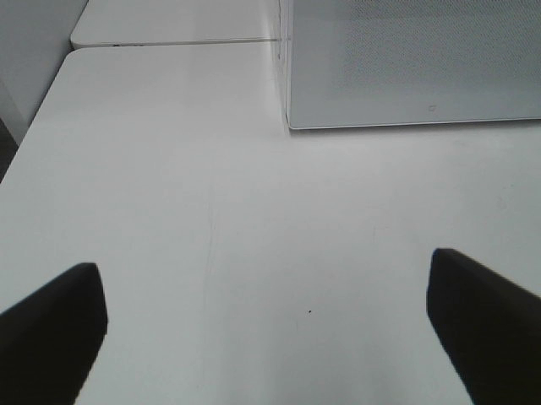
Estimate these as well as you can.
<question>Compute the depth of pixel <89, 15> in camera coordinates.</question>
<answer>76.0 centimetres</answer>
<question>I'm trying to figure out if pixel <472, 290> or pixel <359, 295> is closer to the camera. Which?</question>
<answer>pixel <472, 290></answer>
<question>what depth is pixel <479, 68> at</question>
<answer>47.0 centimetres</answer>
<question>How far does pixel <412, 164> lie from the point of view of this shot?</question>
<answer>49.6 centimetres</answer>
